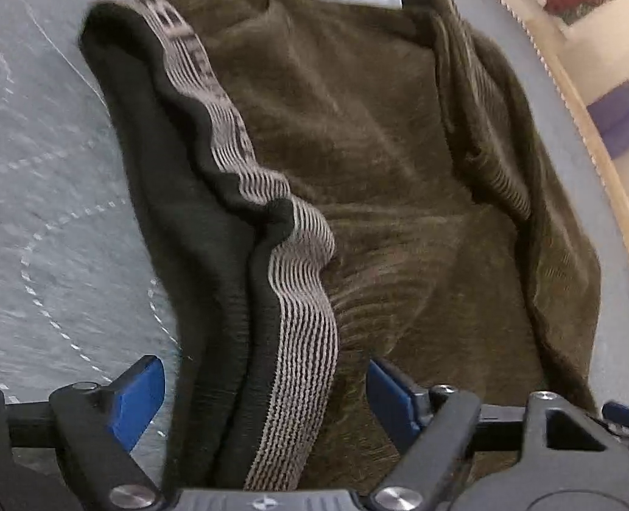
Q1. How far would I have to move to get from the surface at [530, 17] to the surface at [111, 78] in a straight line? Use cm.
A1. 150.5 centimeters

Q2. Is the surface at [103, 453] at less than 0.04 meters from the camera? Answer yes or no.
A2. no

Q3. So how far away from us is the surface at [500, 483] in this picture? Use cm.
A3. 6.3 centimeters

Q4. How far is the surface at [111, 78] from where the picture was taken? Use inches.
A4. 7.4 inches

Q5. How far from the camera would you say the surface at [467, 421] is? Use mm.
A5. 87 millimeters

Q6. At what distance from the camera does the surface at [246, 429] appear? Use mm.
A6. 144 millimeters

